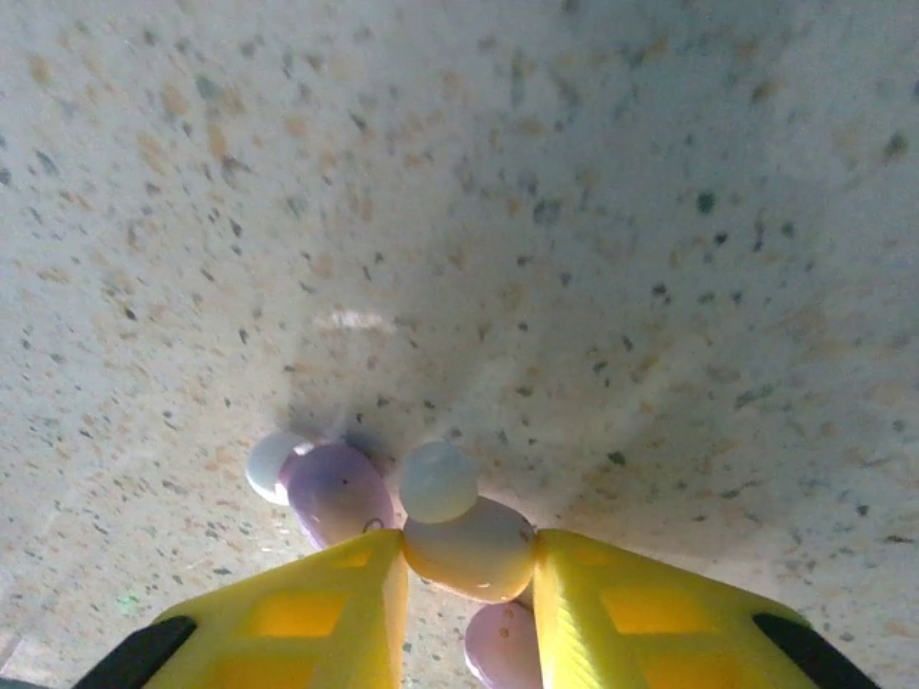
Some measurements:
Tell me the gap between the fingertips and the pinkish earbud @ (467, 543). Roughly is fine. 1 centimetre.
